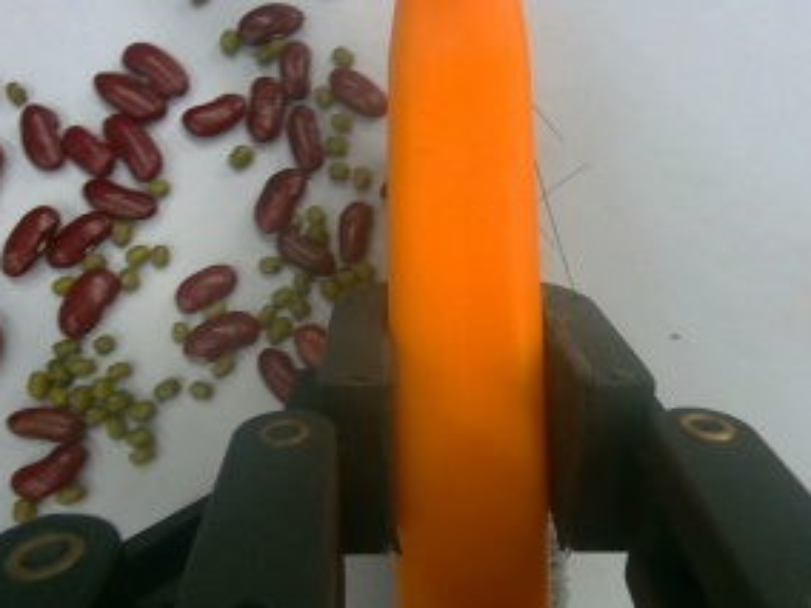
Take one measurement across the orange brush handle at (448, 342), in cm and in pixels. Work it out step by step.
Real size: about 1.8 cm
Edge pixels: (395, 344), (541, 339)
Size in the image = sqrt((541 - 395)^2 + (344 - 339)^2) = 146 px
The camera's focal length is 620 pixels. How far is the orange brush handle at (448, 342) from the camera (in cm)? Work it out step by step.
Distance = focal length * real size / size in the image = 620 * 1.8 / 146 = 7.6 cm
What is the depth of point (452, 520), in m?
0.078
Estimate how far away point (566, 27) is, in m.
0.166
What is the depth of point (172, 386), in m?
0.134
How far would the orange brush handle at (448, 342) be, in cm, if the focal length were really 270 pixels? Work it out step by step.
Distance = focal length * real size / size in the image = 270 * 1.8 / 146 = 3.3 cm
